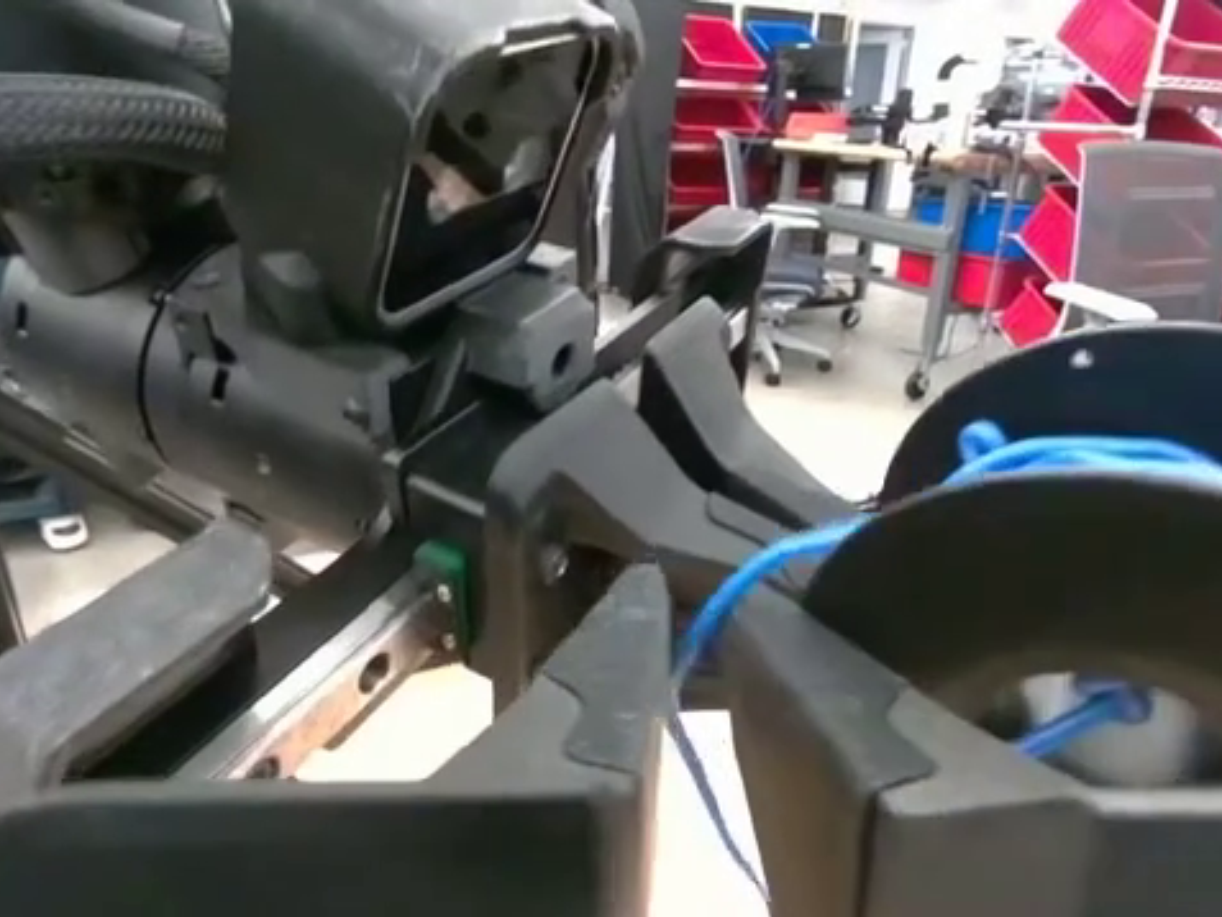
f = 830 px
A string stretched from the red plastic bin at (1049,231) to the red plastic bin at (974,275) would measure 45.4 centimetres.
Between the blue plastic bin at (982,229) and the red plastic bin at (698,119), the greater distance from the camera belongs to the red plastic bin.
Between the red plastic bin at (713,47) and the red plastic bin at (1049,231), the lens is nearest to the red plastic bin at (1049,231).
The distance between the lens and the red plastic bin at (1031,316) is 293.1 centimetres.
